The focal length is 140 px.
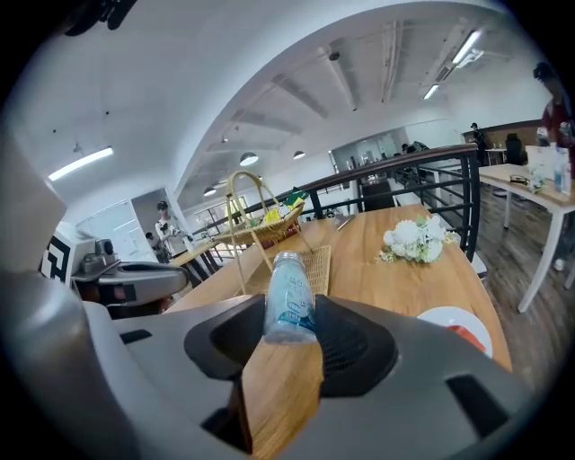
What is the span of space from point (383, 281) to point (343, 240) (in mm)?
268

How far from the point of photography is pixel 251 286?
1.295ft

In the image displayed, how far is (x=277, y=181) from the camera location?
21.114 feet

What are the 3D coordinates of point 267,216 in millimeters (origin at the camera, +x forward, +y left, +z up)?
(342, 54, 33)

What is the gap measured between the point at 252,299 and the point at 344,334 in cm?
6.2

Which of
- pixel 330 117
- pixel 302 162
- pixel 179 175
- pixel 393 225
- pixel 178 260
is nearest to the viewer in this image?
pixel 393 225

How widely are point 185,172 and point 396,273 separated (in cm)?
315.1

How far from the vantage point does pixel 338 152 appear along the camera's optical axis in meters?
5.022

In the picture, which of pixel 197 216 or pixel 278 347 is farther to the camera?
pixel 197 216

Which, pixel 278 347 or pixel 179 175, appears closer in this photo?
pixel 278 347

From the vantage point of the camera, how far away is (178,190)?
2774 mm

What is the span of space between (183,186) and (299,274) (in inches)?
148.11

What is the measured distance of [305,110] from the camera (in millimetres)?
3669

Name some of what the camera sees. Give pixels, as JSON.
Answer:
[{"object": "small clear bottle", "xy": [287, 296]}]

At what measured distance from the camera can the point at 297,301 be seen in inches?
3.81

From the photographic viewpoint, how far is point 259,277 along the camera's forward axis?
434 mm

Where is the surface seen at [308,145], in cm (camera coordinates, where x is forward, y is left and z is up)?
(528.1, -85.6, 364.9)

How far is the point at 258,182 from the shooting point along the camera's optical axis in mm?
353
